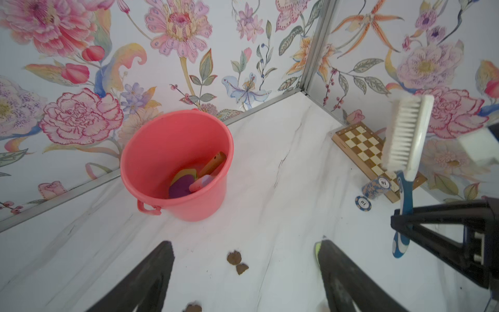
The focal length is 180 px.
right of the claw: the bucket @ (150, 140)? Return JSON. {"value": false}
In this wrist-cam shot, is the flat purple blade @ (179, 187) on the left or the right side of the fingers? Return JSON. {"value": "left"}
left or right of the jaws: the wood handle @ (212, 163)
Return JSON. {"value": "left"}
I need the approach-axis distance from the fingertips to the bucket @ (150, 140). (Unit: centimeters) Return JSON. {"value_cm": 30.1}
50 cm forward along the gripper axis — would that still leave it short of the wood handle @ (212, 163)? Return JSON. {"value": false}
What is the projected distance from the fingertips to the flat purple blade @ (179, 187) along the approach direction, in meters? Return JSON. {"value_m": 0.297}
